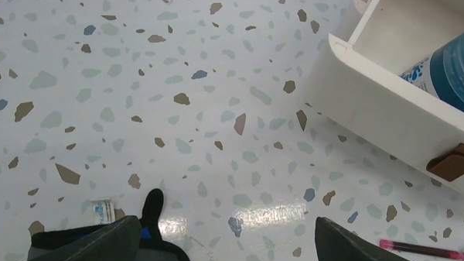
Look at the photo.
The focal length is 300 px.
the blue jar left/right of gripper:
Right.
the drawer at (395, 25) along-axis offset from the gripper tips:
0.231 meters.
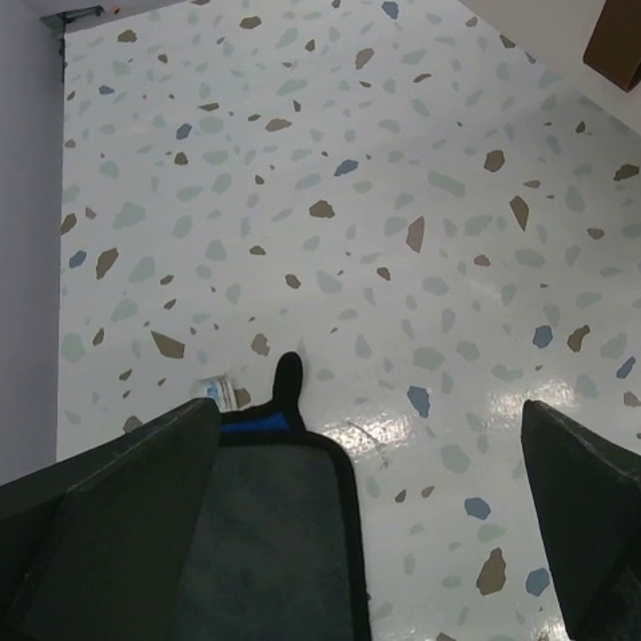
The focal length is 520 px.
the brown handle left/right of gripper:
Right.
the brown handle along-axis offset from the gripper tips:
0.098 meters.
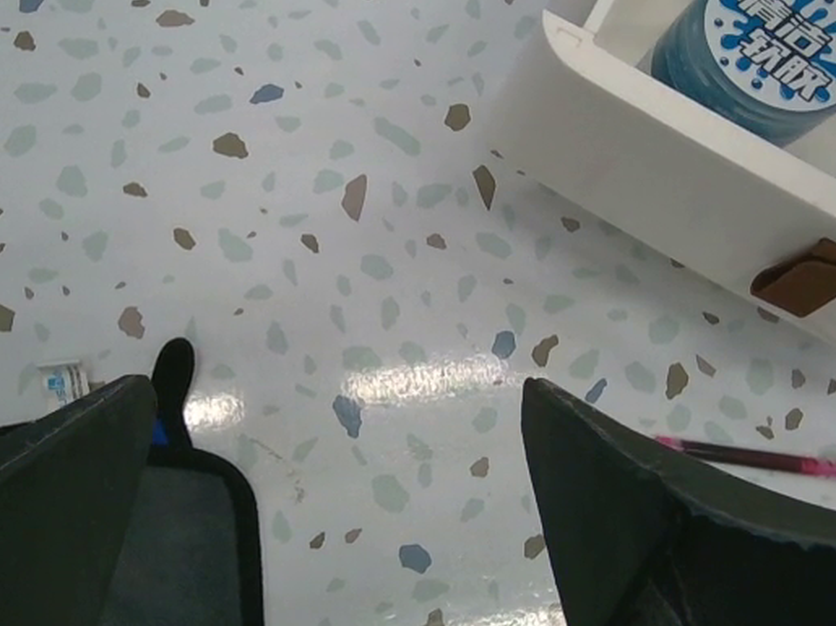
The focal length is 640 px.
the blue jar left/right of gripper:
Right.
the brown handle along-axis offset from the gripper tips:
0.071 meters.
